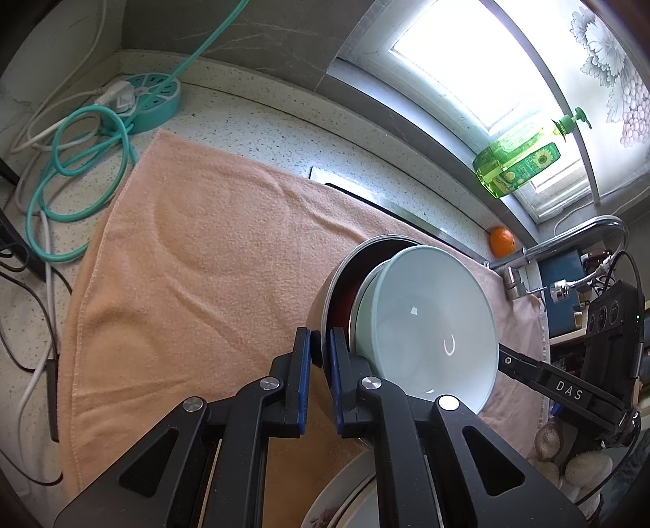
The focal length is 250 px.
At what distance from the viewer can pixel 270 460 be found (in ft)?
0.470

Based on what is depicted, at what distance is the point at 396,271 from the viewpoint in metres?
0.135

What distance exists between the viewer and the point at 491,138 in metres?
0.414

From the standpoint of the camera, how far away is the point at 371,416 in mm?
66

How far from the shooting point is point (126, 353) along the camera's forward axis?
0.408 feet

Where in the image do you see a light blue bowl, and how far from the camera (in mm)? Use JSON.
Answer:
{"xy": [427, 325], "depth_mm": 146}

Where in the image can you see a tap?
(569, 240)

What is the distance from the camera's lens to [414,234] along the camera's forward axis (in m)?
0.297

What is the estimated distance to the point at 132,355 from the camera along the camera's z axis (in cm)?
12.6

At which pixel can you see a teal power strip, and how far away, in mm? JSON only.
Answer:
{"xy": [150, 102], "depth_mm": 198}

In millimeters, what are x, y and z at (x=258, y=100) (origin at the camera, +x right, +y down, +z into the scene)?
(-93, -256, 305)

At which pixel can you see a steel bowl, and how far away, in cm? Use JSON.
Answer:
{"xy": [337, 276], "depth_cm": 12.9}

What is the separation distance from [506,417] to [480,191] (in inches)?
17.46

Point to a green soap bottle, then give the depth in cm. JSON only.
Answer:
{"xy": [516, 167], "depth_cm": 31.8}

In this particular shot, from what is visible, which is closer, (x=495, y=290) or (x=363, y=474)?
(x=363, y=474)

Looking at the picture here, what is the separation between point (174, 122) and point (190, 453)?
34.0 centimetres

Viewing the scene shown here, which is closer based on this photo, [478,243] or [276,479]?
[276,479]

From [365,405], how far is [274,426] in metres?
0.029

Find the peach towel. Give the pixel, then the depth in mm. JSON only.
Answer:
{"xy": [203, 264], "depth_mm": 173}

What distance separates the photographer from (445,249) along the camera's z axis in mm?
320

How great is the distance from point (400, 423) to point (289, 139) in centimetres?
34.2

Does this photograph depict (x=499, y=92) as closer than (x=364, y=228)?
No

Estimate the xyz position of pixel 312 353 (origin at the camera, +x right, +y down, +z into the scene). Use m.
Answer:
(-0.004, 0.041, 0.118)
